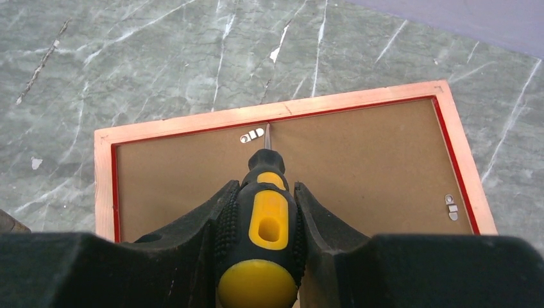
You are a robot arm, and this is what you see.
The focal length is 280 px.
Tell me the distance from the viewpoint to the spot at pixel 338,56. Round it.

Approx. 29 cm.

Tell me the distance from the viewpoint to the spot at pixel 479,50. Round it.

Approx. 30 cm.

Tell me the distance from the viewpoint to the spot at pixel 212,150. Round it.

Approx. 26 cm.

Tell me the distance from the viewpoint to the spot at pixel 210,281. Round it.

Approx. 9 cm.

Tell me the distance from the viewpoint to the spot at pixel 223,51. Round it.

Approx. 29 cm.

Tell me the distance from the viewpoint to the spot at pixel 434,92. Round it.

Approx. 27 cm.

